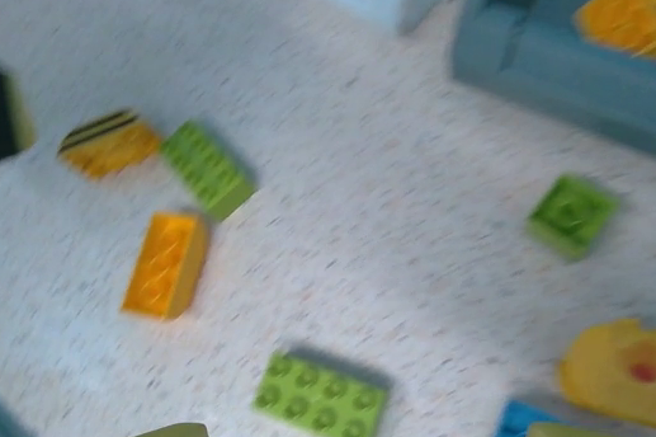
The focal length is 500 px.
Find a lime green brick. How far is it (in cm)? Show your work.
Pixel: (572, 214)
Edges: (551, 245), (591, 184)
Apparent span = √((591 - 551)² + (245 - 184)²) = 73 px
Real span ≈ 3.6 cm
Distance = focal length · real span / apparent span = 500 · 3.6 / 73 = 24.7 cm
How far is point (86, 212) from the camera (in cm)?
34.3
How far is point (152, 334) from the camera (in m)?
0.303
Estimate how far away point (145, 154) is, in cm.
33.8
